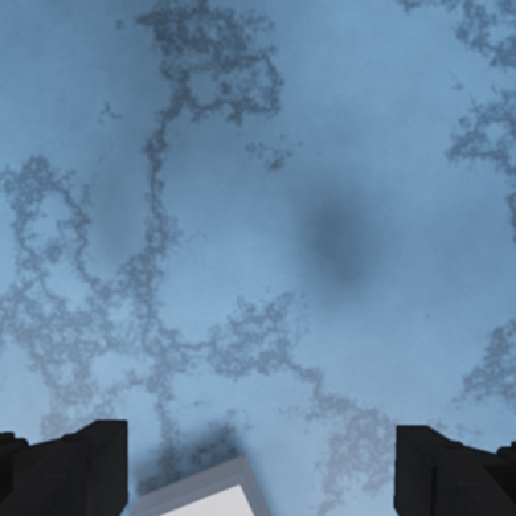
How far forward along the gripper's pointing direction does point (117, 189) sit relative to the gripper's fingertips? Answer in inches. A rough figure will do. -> 4 inches
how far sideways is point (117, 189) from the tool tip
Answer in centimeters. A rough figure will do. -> 6 centimeters to the left
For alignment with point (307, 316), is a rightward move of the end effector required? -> Yes
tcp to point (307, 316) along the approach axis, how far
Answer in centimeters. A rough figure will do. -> 9 centimeters
